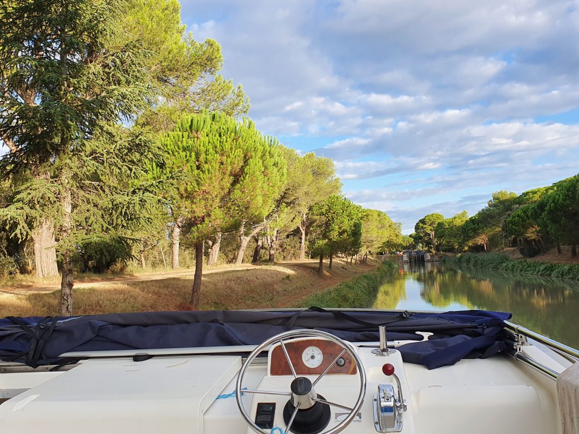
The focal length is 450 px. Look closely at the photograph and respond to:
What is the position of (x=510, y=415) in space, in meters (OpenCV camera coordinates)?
(1.01, 0.91, 2.07)

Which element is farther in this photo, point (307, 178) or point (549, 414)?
point (307, 178)

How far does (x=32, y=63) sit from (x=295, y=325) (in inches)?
304

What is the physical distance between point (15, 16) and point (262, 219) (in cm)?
930

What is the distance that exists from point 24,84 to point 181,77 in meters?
6.85

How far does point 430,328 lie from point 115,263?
63.2 feet

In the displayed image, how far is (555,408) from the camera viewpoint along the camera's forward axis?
212 centimetres

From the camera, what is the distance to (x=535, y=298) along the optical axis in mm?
22588

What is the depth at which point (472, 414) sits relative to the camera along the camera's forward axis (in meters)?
2.05

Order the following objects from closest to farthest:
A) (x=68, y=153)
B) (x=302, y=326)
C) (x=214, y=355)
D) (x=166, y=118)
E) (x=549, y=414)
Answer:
1. (x=549, y=414)
2. (x=214, y=355)
3. (x=302, y=326)
4. (x=68, y=153)
5. (x=166, y=118)

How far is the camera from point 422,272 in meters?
57.8

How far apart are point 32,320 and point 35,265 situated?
15.5 meters

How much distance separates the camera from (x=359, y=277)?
3107 centimetres

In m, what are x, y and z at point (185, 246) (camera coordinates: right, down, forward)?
(-3.35, 0.93, 14.19)

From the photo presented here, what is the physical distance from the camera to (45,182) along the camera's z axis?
850cm

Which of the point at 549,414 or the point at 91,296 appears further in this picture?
the point at 91,296

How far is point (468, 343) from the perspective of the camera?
110 inches

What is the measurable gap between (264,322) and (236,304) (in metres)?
13.4

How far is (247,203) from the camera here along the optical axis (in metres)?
13.6

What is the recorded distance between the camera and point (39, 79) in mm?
8356

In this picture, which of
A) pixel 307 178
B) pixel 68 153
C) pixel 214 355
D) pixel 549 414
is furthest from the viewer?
pixel 307 178

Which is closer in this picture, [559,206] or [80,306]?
[80,306]

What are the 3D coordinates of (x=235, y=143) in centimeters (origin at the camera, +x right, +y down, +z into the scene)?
(-161, -216, 1319)
